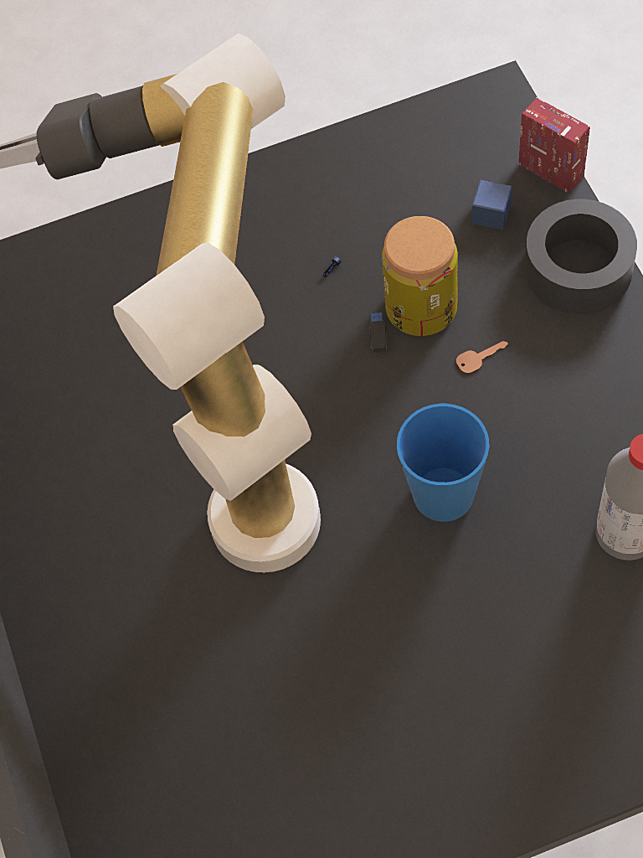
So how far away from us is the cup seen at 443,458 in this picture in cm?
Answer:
148 cm
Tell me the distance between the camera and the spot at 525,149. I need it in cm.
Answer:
164 cm
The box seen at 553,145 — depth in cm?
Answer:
160 cm
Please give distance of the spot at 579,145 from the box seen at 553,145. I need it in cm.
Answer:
3 cm
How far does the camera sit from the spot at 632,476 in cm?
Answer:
132 cm
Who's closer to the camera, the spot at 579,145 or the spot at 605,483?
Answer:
the spot at 605,483
